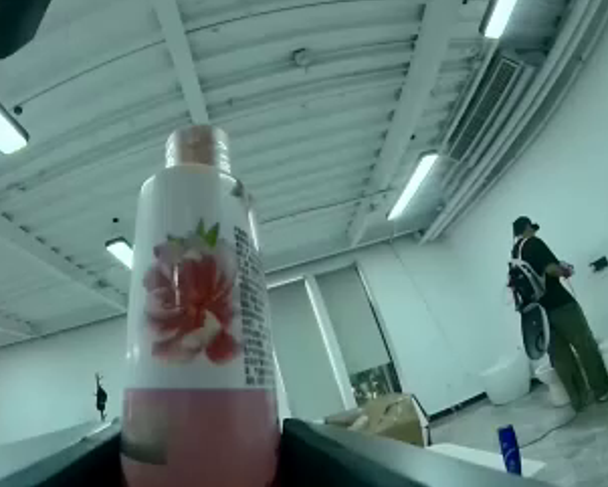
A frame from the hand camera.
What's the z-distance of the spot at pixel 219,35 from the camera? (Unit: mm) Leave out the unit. 1596
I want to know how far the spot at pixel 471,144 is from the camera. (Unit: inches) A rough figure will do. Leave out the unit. 127
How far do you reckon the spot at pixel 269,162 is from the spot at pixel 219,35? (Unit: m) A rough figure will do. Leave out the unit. 1.33
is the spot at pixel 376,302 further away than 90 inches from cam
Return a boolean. true
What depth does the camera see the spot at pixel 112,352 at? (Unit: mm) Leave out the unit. 3830
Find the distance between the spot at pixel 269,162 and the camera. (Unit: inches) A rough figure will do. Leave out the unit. 111
